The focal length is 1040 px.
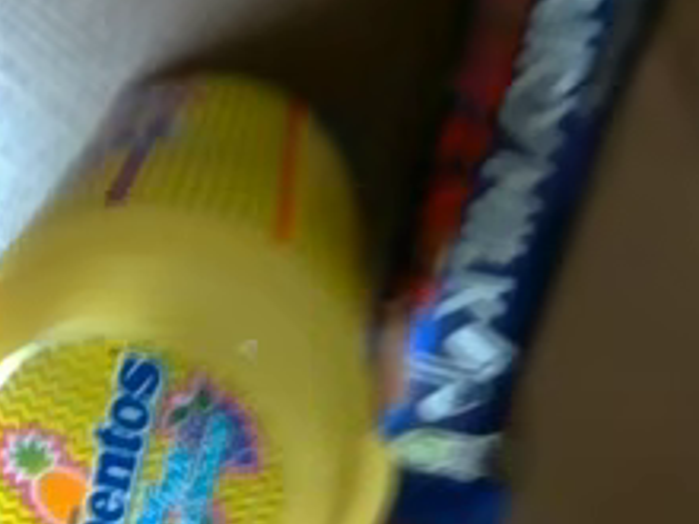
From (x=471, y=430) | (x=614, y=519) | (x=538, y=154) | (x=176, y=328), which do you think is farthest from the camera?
(x=614, y=519)

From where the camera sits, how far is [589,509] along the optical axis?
0.785ft

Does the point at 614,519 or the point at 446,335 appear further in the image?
the point at 614,519

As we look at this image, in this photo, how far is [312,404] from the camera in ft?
0.409

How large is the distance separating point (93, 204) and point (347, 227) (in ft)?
0.161

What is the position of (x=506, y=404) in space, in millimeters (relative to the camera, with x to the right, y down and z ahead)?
(28, 27, 210)

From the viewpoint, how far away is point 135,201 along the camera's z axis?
0.132 metres

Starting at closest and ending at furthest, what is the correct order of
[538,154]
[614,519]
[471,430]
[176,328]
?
[176,328] < [538,154] < [471,430] < [614,519]

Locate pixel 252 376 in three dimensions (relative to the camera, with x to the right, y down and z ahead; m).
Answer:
(-0.012, 0.013, 0.120)

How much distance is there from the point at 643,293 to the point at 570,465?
42mm

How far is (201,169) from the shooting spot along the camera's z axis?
14.3 centimetres

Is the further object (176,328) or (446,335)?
(446,335)

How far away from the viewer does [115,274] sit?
4.76 inches

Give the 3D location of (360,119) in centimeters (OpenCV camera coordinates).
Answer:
(0.1, -2.7, 20.2)

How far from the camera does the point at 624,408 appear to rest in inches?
9.01

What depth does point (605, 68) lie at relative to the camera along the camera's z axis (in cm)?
18.2

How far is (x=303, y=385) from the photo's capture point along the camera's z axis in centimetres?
12.4

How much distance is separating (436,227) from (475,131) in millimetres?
18

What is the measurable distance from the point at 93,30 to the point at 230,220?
7.9cm

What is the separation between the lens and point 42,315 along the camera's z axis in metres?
0.120

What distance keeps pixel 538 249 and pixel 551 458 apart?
61 mm

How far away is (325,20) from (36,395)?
0.101 metres
